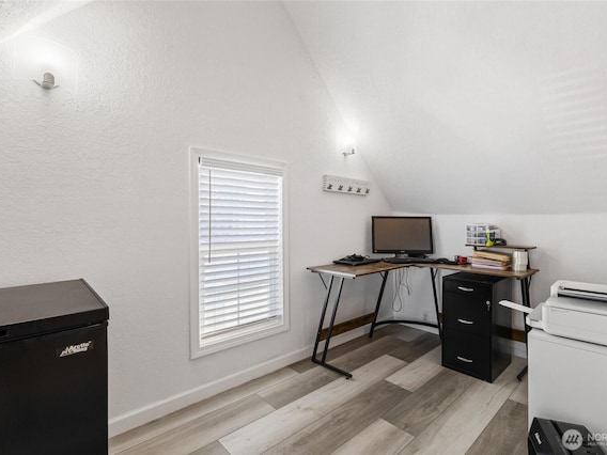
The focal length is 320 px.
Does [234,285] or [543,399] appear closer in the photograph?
[543,399]

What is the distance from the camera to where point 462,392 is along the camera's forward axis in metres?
2.33

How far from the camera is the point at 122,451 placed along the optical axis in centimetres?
183

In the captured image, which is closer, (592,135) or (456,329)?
(592,135)

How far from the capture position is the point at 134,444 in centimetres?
188

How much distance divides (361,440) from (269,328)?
111 centimetres

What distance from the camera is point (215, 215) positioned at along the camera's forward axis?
239 cm

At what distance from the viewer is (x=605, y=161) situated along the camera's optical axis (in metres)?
2.17

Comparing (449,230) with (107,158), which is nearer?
(107,158)

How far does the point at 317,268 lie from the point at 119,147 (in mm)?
1737

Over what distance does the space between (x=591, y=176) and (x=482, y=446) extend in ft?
6.79

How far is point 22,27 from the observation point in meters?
1.53

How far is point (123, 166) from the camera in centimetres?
198

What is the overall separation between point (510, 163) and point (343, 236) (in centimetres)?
163

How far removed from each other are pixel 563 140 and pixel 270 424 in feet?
9.20

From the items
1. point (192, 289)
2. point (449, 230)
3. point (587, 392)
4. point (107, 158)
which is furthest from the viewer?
point (449, 230)

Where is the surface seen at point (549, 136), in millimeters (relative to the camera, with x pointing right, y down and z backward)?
(1802, -668, -2241)

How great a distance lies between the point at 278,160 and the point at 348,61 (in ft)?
3.59

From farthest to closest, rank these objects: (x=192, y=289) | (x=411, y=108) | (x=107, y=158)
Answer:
(x=411, y=108) → (x=192, y=289) → (x=107, y=158)

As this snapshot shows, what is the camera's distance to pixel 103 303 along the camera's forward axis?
1.28 meters

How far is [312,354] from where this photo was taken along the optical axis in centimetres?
298

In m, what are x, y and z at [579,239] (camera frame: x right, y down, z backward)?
(2.35, 0.10, -2.60)

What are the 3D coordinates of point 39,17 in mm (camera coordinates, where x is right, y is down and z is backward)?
(-1184, -943, -1489)
